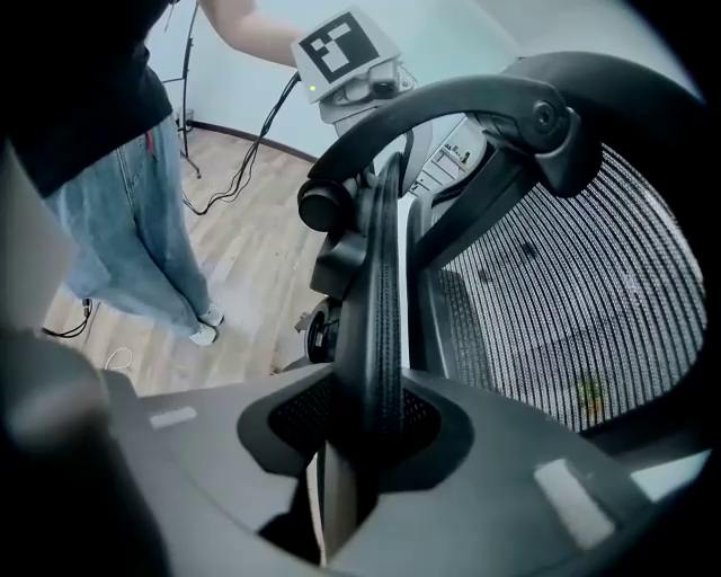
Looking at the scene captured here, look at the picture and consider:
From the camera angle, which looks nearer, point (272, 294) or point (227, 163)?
point (272, 294)

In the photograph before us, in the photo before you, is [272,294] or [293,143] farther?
[293,143]

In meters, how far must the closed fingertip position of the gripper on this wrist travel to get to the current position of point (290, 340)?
0.943

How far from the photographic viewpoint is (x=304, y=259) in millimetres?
1193

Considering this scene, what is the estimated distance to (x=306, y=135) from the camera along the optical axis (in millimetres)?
1544

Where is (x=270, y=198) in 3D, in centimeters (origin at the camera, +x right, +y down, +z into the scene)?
(-77.3, -73.6, 126.9)

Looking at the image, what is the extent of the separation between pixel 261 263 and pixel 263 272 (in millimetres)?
67

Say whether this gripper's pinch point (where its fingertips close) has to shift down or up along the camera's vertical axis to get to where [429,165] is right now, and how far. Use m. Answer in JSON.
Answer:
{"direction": "up", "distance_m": 1.461}

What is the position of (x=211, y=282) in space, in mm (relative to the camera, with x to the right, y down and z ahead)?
(-885, -15, 813)

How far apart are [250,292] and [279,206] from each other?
0.792 m

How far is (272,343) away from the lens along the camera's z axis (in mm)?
860

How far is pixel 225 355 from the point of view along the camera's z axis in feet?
2.327

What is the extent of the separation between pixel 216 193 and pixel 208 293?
2.859ft

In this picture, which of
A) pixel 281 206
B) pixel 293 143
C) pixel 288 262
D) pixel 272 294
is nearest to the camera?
pixel 272 294

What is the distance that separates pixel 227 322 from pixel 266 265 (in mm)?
436

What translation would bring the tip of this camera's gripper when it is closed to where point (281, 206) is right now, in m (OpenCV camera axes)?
(-0.670, -0.712, 1.180)

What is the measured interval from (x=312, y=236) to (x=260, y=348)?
0.908 m

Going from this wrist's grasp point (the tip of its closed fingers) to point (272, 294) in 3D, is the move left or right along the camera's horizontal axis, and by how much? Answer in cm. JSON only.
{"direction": "left", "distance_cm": 54.2}

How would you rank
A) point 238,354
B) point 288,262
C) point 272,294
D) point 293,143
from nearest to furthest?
point 238,354, point 272,294, point 288,262, point 293,143

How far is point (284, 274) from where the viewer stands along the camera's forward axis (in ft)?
3.522

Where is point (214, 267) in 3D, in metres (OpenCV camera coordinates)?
(-0.901, -0.106, 0.854)

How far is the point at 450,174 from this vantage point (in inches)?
68.54

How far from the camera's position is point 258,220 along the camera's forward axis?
113.4 centimetres

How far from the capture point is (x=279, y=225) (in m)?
1.206

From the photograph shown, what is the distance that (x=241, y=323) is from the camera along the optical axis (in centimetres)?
81.9

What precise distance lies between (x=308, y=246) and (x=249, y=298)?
0.575 m

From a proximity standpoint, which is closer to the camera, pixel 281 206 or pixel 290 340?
pixel 290 340
